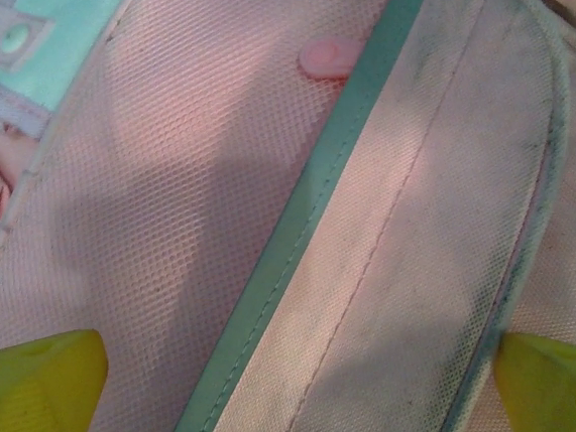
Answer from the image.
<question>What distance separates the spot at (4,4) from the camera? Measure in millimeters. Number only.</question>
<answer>155</answer>
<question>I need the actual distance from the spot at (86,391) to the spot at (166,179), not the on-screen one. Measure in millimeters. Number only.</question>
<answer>57</answer>
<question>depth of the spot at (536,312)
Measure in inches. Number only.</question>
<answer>3.8</answer>
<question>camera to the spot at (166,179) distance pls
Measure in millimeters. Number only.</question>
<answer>113</answer>
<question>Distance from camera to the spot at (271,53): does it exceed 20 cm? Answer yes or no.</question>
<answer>No.</answer>
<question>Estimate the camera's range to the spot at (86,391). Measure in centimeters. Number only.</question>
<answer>8.8</answer>
